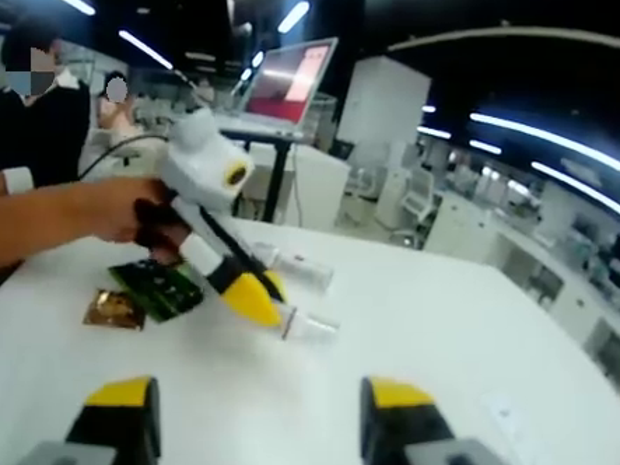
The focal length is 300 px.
Given 55 cm, is the brown packet at pixel (115,308) nearer the camera than that? (yes/no)
Yes
Can you tell me which is farther away, the laptop screen at pixel (290,77) or the white table at pixel (275,385)?
The laptop screen
Compared to the green packet at pixel (156,285), how much farther from the lens is the spot at pixel (431,259)? Roughly is fine.
41 cm
What's farther from the viewpoint: the spot at pixel (94,346) or the spot at pixel (382,205)?
The spot at pixel (382,205)
Which lies at the greater depth: the spot at pixel (147,30) or the spot at pixel (296,191)?
The spot at pixel (147,30)
How far is the spot at pixel (149,279) from me, looking through this camera? Roughly is fine.
30 cm
I want to know how far the laptop screen at pixel (290,77) is from the white table at pixel (275,385). Roughly is fine.
69 cm
What distance separates the spot at pixel (484,139) from the camera? Roughly is fine.
476 cm
